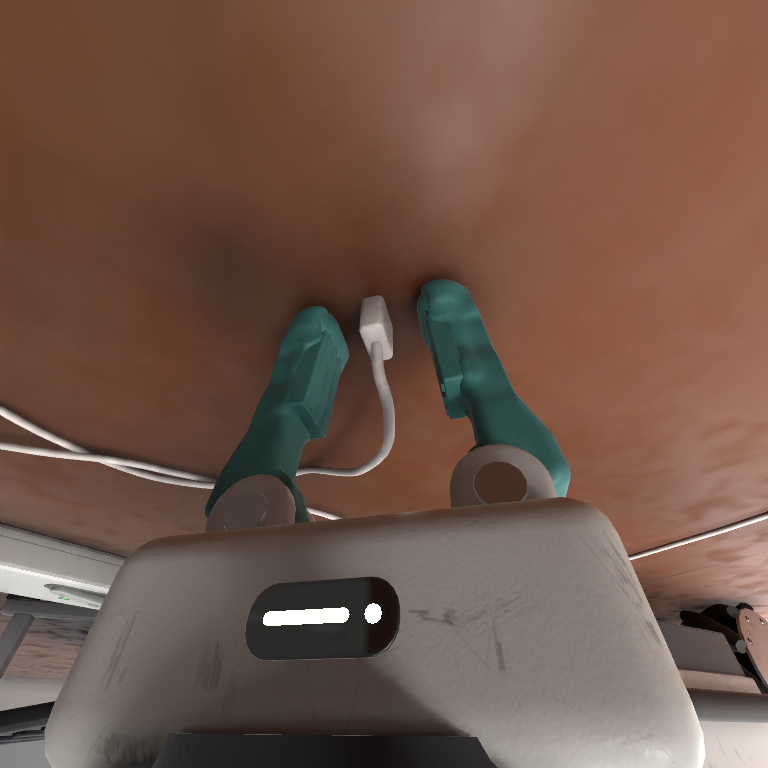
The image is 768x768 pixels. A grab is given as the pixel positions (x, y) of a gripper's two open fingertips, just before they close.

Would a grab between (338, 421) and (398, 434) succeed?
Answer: Yes

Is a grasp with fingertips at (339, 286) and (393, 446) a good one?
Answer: No

